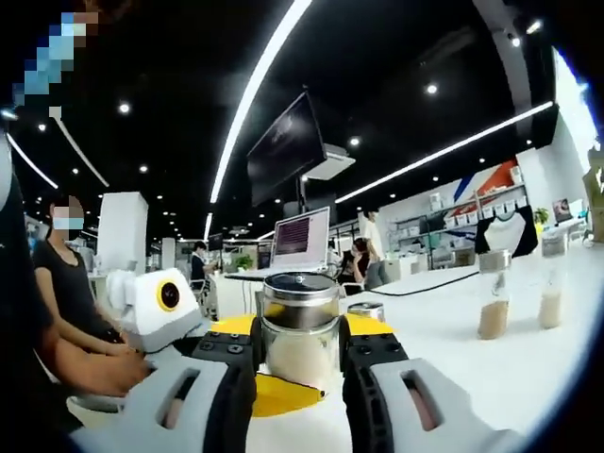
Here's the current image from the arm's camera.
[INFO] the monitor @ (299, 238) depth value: 0.86 m.
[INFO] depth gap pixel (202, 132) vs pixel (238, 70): 0.97 m.
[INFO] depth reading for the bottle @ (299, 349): 0.09 m.
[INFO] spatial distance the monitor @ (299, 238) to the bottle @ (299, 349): 0.78 m.
